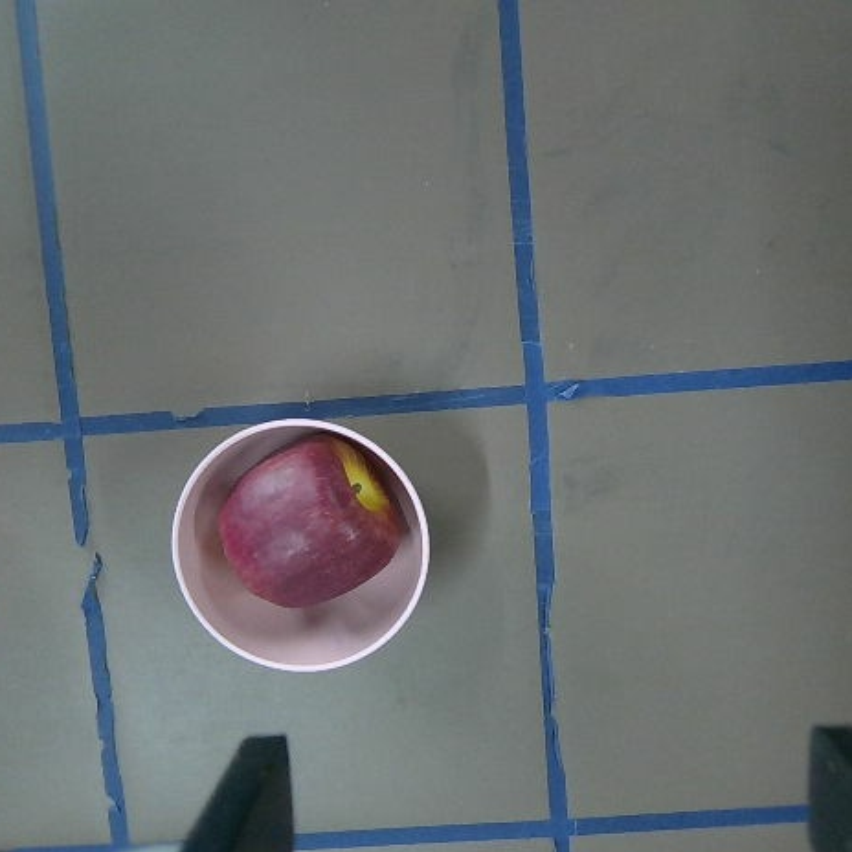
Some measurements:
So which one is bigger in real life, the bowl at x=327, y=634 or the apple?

The bowl.

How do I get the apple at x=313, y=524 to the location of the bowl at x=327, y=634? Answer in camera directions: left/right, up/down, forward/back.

Right: 0.001 m / down: 0.057 m / forward: 0.034 m.

